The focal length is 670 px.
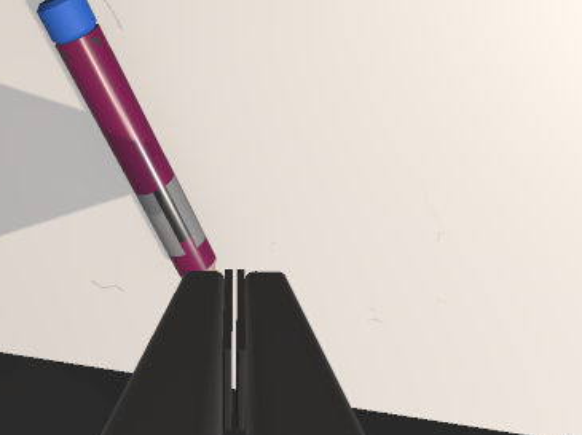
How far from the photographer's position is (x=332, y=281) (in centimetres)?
17.5

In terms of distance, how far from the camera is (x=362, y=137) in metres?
0.154

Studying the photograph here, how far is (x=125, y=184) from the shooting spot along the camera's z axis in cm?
15.5

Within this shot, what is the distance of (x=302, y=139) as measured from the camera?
0.153 meters

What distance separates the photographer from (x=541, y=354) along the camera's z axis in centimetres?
19.3

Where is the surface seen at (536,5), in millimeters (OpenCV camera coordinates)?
(51, -44, 141)

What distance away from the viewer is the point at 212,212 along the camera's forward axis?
0.161 meters

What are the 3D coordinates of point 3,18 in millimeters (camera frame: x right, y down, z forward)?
(-60, -42, 132)

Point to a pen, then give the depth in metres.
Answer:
[126, 128], 0.137 metres

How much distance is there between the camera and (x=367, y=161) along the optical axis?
6.20 inches

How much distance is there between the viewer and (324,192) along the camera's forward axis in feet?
0.528
